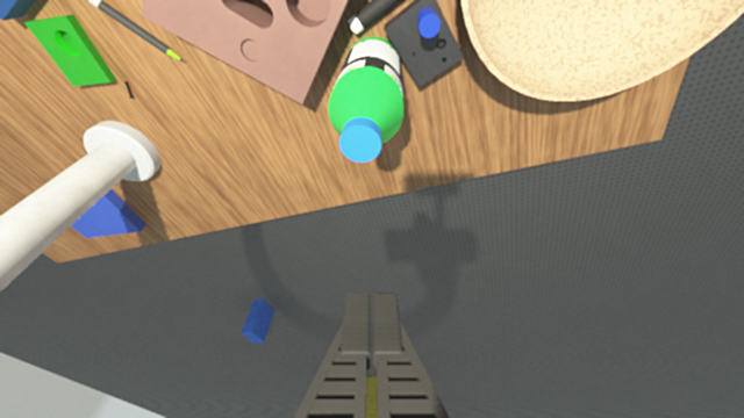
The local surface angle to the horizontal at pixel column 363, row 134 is 0 degrees.
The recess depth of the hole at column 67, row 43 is 10mm.
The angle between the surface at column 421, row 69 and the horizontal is 0 degrees.
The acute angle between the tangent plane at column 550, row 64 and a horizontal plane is 44 degrees.
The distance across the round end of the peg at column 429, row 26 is 18mm.
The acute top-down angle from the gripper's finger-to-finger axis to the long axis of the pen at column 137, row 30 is 40 degrees.
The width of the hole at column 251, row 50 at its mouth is 20mm.
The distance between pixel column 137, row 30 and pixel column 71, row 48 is 97mm.
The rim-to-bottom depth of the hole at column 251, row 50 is 4mm.
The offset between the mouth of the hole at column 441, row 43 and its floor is 11mm.
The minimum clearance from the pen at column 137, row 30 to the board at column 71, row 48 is 33mm.
